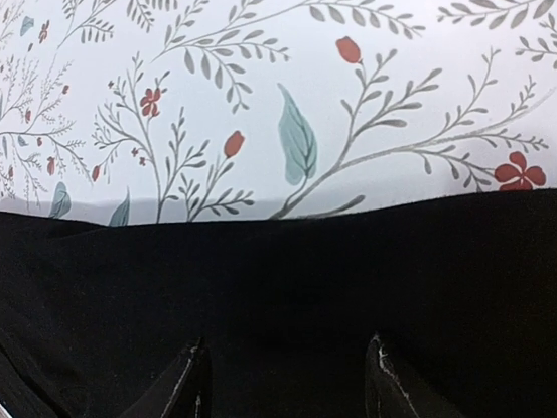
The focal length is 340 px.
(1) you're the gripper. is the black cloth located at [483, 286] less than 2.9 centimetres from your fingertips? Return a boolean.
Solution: false
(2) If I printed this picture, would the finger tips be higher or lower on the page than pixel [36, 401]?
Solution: higher
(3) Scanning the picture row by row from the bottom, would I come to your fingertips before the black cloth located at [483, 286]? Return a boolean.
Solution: true
